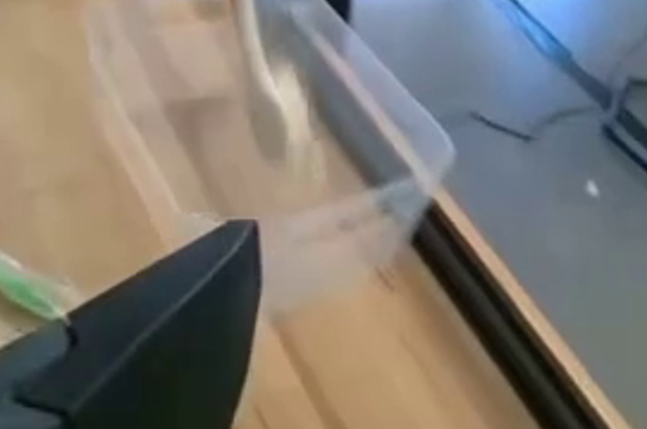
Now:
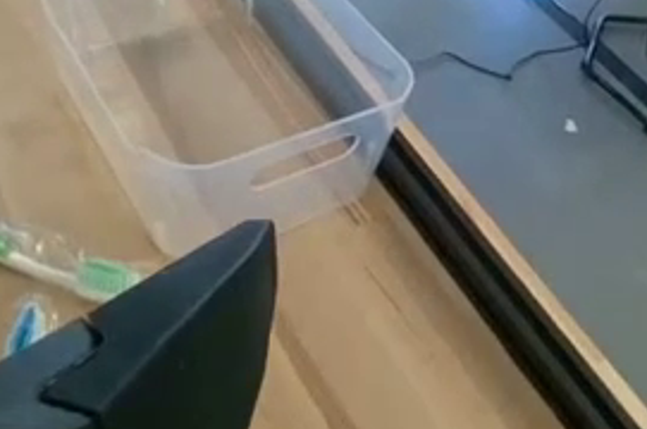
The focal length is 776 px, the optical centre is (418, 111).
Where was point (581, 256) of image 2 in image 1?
[601, 321]
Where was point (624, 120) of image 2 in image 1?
[646, 184]
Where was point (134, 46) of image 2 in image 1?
[180, 109]
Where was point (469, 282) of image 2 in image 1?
[500, 353]
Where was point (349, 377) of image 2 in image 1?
out of view
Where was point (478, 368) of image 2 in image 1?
out of view
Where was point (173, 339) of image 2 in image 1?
on the gripper
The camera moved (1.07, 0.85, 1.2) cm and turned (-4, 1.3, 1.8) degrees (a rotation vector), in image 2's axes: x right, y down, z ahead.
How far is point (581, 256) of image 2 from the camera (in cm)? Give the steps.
In image 1: (601, 321)
Lens distortion: small
With the camera's turn undone = (601, 321) rotated by (4, -1.3, -1.8) degrees = (585, 258)
Disparity in x = 585 - 581 = 4 px, too small to triangulate
Estimated depth: about 157.8 cm
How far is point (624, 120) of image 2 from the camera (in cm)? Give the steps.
In image 1: (646, 184)
Lens distortion: small
With the camera's turn undone = (646, 184) rotated by (4, -1.3, -1.8) degrees = (627, 122)
Disparity in x = 627 - 624 = 3 px, too small to triangulate
Estimated depth: about 192.5 cm
